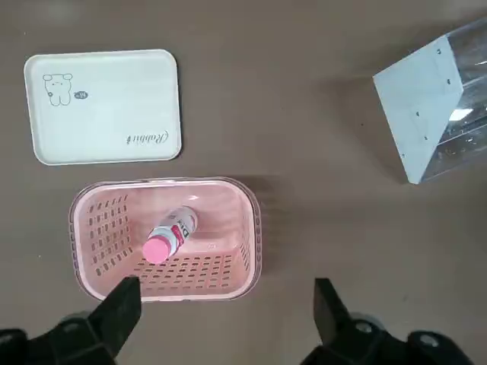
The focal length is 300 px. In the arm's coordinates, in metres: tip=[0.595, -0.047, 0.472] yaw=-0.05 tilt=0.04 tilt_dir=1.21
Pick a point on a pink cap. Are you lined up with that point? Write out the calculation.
Pink cap: pixel (156, 250)
Spot straight below the gripper: (240, 201)
Offset right in the image: about -0.123 m
Offset up in the image: about -0.067 m
Image right, in the arm's axes = (cos(yaw), sin(yaw)) = (cos(-0.05), sin(-0.05)) = (0.999, -0.050)
Image up, in the arm's axes = (-sin(yaw), cos(yaw)) = (0.050, 0.999)
Move = offset right * image right + offset up * image up = -0.123 * (0.999, -0.050) + (-0.067) * (0.050, 0.999) = (-0.126, -0.061) m
New position = tip + move = (0.595, -0.047) + (-0.126, -0.061) = (0.469, -0.108) m
Length of the move = sqrt((-0.126)^2 + (-0.061)^2) = 0.140 m
Lined up (within 0.02 m)? 0.140 >= 0.02, so no
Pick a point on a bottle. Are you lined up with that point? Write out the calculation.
Bottle: pixel (175, 228)
Spot straight below the gripper: (240, 201)
Offset right in the image: about -0.107 m
Offset up in the image: about -0.047 m
Image right, in the arm's axes = (cos(yaw), sin(yaw)) = (cos(-0.05), sin(-0.05)) = (0.999, -0.050)
Image up, in the arm's axes = (-sin(yaw), cos(yaw)) = (0.050, 0.999)
Move = offset right * image right + offset up * image up = -0.107 * (0.999, -0.050) + (-0.047) * (0.050, 0.999) = (-0.109, -0.042) m
New position = tip + move = (0.595, -0.047) + (-0.109, -0.042) = (0.486, -0.089) m
Length of the move = sqrt((-0.109)^2 + (-0.042)^2) = 0.117 m
Lined up (within 0.02 m)? 0.117 >= 0.02, so no
